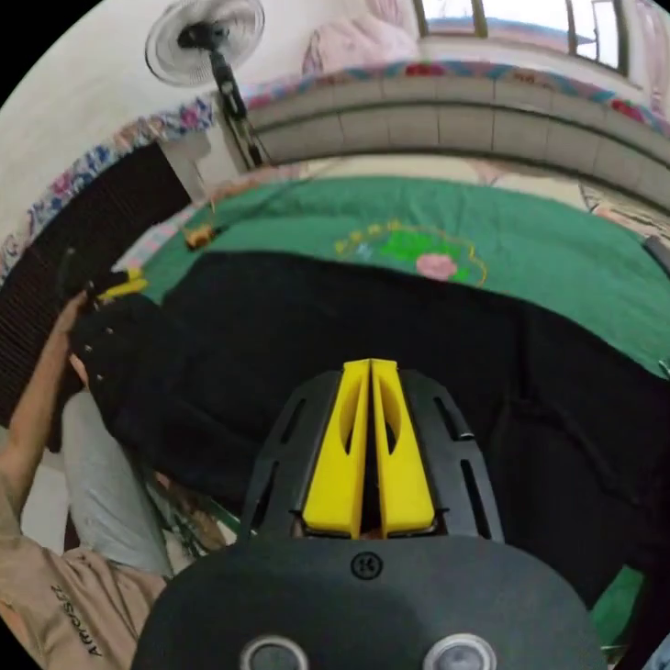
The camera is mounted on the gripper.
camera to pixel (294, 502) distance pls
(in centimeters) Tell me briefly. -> From the viewpoint of this photo, pixel (294, 502) is 5.9 cm away.
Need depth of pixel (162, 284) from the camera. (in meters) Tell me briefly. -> The camera is separated from pixel (162, 284) by 0.695 m.
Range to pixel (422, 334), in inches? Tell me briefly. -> Pixel (422, 334) sits 13.1 in from the camera.
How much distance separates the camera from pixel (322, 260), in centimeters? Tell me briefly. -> The camera is separated from pixel (322, 260) by 48.8 cm.
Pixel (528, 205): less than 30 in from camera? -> Yes.
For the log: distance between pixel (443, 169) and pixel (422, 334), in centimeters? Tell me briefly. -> Pixel (443, 169) and pixel (422, 334) are 64.2 cm apart.
